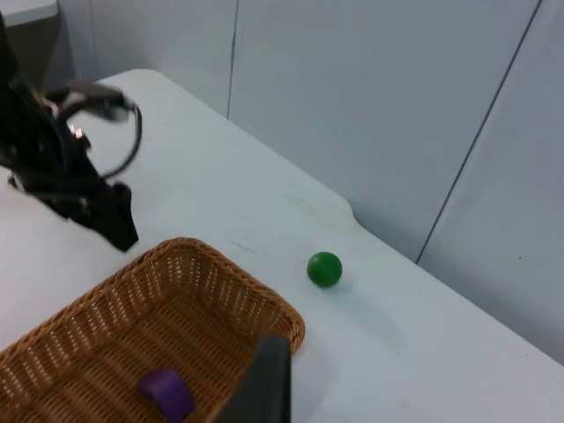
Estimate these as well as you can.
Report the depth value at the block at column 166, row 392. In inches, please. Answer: Approx. 20.2in.
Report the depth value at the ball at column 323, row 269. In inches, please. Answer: Approx. 26.3in.
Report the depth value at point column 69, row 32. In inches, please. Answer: Approx. 46.5in.
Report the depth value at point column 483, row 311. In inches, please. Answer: Approx. 27.7in.
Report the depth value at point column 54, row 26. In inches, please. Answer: Approx. 47.5in.
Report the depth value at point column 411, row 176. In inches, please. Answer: Approx. 28.6in.
